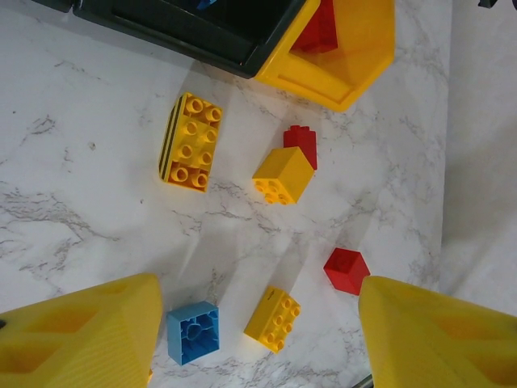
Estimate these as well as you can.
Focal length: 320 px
Please identify whether the light blue brick at (193, 331) or the lone red brick at (346, 269) is closer to the gripper's fingertips. the light blue brick
which is closer to the gripper's fingertips, the long eight-stud yellow brick at (191, 141) or the four-stud yellow brick at (283, 175)? give the object's name. the long eight-stud yellow brick
Consider the small red brick at (300, 145). Is the light blue brick at (193, 331) to its right or its left in the image? left
Relative to where the small red brick at (300, 145) is in the frame, is the lone red brick at (346, 269) up or down? down
Would the gripper's fingertips pass the small red brick at (300, 145) on a forward move of 40 cm? (Y/N) Y
